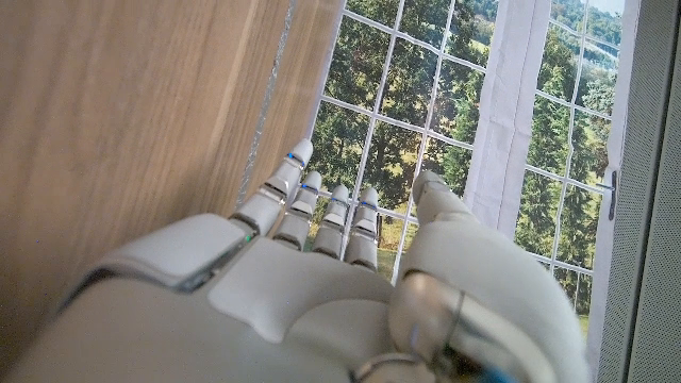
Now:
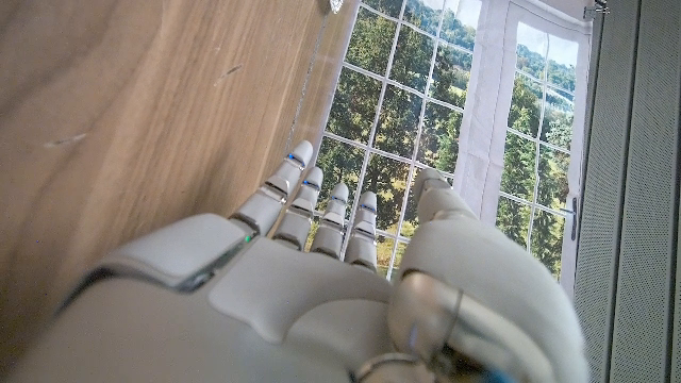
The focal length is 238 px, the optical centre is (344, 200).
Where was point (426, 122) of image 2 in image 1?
[441, 84]
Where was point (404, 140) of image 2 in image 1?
[416, 106]
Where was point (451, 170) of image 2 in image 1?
[470, 140]
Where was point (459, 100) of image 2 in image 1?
[480, 57]
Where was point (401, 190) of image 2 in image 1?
[412, 164]
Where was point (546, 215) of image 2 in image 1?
[580, 191]
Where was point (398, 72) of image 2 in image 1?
[409, 23]
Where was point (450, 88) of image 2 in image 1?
[471, 43]
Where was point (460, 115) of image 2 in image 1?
[481, 75]
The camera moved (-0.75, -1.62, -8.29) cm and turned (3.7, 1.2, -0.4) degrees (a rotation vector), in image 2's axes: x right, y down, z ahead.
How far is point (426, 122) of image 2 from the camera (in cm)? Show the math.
Same point in image 1: (441, 84)
Lens distortion: small, but non-square pixels can throw off triangulation
Estimated depth ≈ 69.6 cm
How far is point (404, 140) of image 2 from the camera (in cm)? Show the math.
Same point in image 1: (416, 106)
Lens distortion: small, but non-square pixels can throw off triangulation
Estimated depth ≈ 67.7 cm
